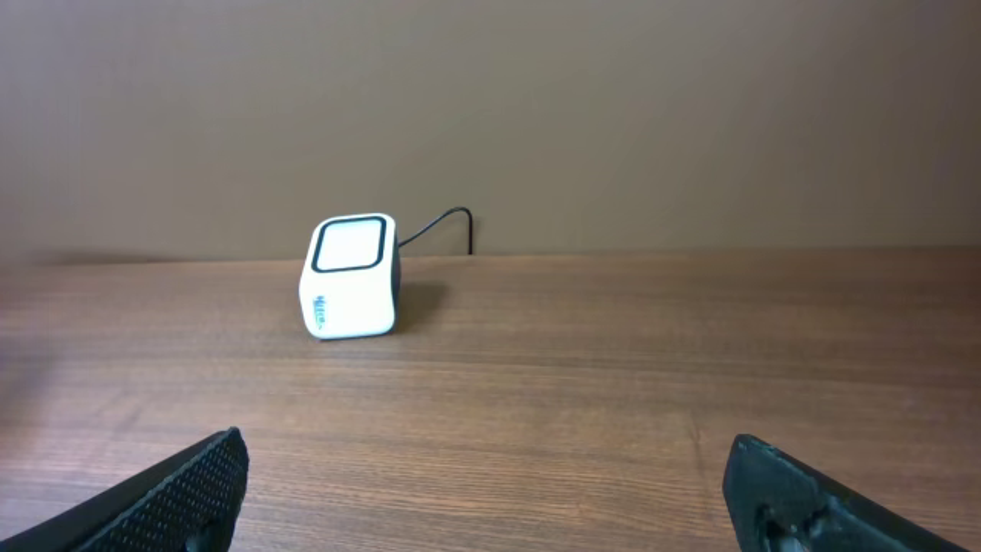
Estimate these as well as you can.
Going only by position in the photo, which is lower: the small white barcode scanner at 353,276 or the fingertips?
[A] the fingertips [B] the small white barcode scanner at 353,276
A

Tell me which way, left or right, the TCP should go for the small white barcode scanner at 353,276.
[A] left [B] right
A

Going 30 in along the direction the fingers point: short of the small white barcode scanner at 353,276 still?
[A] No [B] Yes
A

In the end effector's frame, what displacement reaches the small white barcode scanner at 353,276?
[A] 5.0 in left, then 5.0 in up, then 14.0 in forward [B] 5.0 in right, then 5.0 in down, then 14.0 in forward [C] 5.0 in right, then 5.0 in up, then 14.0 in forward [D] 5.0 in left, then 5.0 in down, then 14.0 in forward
D

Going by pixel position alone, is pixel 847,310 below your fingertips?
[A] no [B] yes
A

